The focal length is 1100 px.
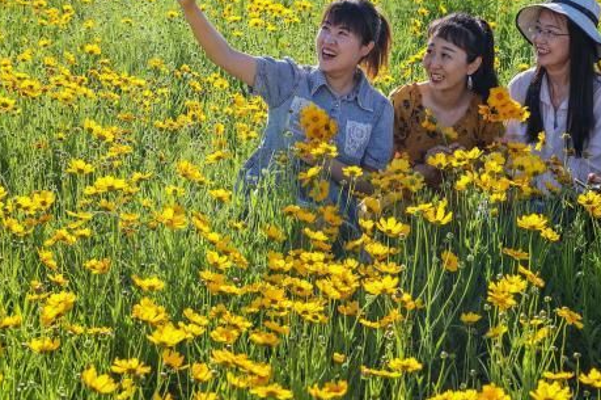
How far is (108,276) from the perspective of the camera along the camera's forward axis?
9.27 feet

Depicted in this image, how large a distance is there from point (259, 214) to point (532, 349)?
3.79 ft

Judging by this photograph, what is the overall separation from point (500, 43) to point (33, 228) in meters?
3.68

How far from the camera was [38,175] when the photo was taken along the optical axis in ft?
12.9

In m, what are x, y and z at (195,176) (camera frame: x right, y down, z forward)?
(-0.30, -0.07, 3.19)

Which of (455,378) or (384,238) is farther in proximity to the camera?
(384,238)

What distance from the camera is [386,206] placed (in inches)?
140

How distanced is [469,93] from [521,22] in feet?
1.12

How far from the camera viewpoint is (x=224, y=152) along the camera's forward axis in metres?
3.71

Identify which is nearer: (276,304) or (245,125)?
(276,304)

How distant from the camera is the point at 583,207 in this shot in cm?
355

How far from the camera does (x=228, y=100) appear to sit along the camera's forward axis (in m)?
5.05

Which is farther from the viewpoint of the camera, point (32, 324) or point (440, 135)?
point (440, 135)

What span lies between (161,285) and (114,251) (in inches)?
26.2

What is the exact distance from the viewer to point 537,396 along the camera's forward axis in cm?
208

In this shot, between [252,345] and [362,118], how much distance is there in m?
1.70

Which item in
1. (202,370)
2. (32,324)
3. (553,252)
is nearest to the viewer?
(202,370)

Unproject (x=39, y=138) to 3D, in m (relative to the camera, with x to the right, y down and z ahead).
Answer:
(-0.99, -0.23, 4.21)

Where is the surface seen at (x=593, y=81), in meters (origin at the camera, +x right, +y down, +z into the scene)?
(1.11, -0.45, 4.15)

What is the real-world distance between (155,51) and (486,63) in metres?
2.07

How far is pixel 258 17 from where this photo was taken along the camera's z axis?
232 inches

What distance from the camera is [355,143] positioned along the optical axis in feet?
13.5

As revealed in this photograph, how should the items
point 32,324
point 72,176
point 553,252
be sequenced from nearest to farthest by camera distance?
1. point 32,324
2. point 553,252
3. point 72,176
